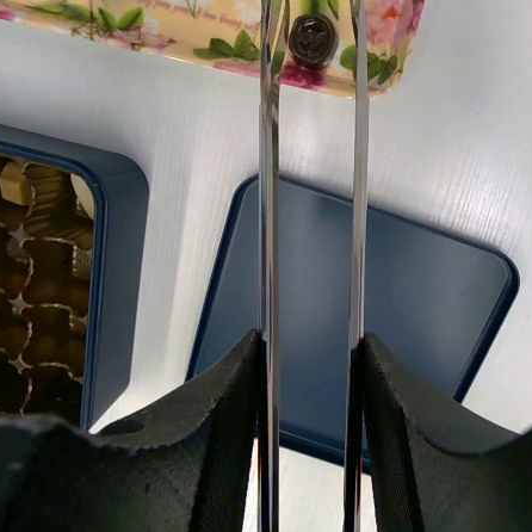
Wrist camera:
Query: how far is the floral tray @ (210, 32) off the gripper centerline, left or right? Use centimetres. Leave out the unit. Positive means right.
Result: -5.9
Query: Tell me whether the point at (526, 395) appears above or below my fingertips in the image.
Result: below
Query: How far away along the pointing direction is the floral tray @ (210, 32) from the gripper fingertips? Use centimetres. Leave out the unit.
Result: 19.3
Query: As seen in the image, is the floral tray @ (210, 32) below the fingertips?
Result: no
